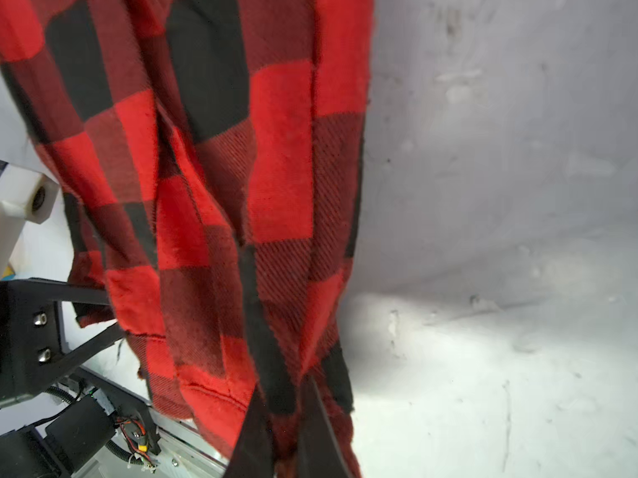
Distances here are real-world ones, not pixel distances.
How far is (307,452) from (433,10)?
0.356 feet

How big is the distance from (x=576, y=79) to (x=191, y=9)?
0.356 ft

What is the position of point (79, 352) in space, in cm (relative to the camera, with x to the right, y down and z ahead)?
(-15.2, 6.7, 16.3)

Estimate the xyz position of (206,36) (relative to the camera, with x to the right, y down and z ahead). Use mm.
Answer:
(-37, -62, 86)

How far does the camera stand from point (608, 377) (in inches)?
3.86

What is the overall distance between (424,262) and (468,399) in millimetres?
56

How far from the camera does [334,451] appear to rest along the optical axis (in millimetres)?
66

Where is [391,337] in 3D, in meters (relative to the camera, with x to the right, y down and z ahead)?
(0.029, 0.039, 0.126)

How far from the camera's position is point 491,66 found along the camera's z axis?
0.261 feet

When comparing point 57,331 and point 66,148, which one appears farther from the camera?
point 57,331

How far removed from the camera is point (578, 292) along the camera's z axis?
0.304 feet

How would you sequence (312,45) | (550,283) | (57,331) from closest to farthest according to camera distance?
(312,45) → (550,283) → (57,331)

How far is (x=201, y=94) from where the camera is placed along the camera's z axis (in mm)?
95

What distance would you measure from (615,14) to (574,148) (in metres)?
0.027

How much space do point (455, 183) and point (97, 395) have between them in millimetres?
463

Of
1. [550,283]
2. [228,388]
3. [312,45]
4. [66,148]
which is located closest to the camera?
[312,45]

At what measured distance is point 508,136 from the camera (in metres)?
0.084

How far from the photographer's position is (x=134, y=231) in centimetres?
12.7

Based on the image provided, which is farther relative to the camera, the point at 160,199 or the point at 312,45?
the point at 160,199

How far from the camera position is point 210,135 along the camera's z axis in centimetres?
9.9

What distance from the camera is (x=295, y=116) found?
7.6cm

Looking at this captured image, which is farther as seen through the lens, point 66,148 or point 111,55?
point 66,148

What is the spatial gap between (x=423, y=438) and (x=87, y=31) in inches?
8.60
